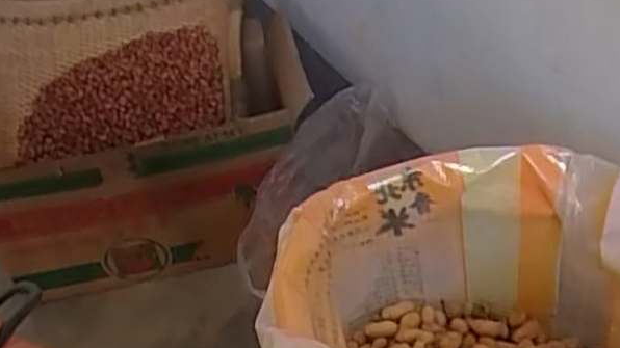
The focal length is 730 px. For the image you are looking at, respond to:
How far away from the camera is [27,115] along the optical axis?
1.133 meters

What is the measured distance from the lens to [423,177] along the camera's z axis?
53.2 centimetres

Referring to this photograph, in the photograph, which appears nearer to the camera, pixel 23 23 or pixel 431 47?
pixel 431 47

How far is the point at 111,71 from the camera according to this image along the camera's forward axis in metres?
1.183

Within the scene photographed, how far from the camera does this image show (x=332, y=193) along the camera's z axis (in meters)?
0.530

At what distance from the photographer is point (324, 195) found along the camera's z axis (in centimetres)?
53.0

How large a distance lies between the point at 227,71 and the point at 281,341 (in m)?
0.709

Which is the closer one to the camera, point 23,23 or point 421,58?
point 421,58

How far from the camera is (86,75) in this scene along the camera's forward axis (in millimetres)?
1178

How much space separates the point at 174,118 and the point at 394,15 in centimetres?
36.3

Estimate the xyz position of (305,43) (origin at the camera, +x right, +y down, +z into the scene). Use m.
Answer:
(-0.008, -0.219, 1.218)

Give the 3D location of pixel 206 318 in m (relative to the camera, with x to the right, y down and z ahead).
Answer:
(-0.145, 0.203, 1.024)

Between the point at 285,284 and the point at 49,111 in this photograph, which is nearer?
the point at 285,284

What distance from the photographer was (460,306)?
66.6 cm

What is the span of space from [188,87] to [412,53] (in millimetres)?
344

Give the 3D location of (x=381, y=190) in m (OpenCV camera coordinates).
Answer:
(0.052, 0.012, 0.534)

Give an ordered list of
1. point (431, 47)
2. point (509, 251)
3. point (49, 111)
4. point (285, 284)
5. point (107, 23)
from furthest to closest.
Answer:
point (107, 23), point (49, 111), point (431, 47), point (509, 251), point (285, 284)

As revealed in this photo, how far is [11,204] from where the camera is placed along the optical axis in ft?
3.077

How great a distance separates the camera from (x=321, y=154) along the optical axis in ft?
3.182

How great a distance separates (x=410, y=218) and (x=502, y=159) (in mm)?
84

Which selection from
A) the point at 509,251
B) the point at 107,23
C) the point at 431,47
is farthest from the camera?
the point at 107,23

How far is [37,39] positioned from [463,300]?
35.12 inches

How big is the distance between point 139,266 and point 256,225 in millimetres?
220
